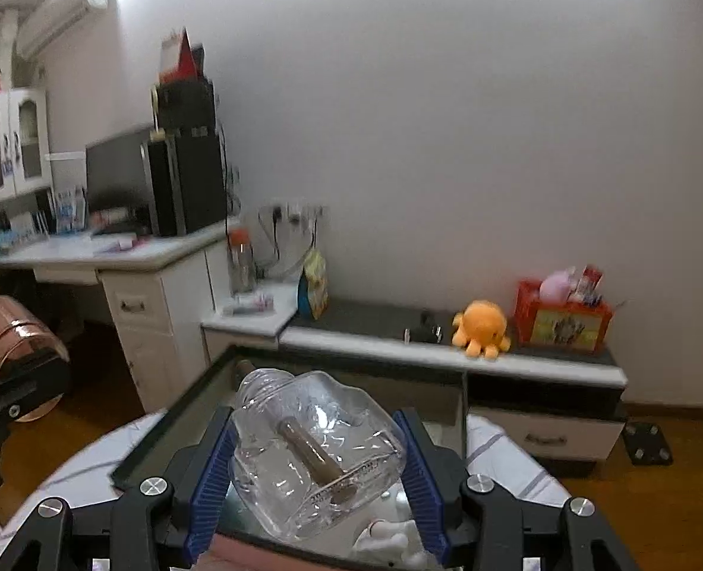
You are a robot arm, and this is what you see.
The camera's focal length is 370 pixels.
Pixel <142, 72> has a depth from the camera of 1.33m.
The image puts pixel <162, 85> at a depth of 1.04m.
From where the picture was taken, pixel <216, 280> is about 1.31m away.
